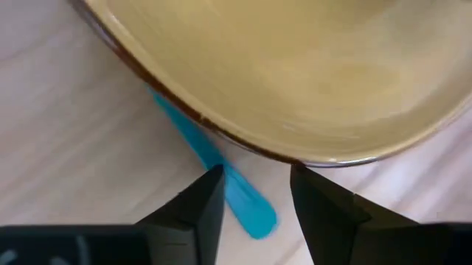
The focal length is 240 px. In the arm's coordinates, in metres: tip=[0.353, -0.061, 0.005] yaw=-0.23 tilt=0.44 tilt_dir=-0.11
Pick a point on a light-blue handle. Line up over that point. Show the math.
Light-blue handle: pixel (240, 195)
Spot straight below the gripper: (253, 171)
Gap right in the picture ≈ -0.007 m
Gap up in the picture ≈ -0.012 m
Picture right, in the arm's axes = (cos(yaw), sin(yaw)) = (cos(-0.23), sin(-0.23)) = (0.974, -0.228)
Picture up, in the arm's axes = (-sin(yaw), cos(yaw)) = (0.228, 0.974)
Move = gap right × picture right + gap up × picture up = -0.007 × (0.974, -0.228) + (-0.012) × (0.228, 0.974) = (-0.010, -0.010) m
Target = tip + move = (0.353, -0.061) + (-0.010, -0.010) = (0.343, -0.071) m
Distance to move = √((-0.010)² + (-0.010)²) = 0.014 m
Already lined up (within 0.02 m)? 0.014 < 0.02, so yes
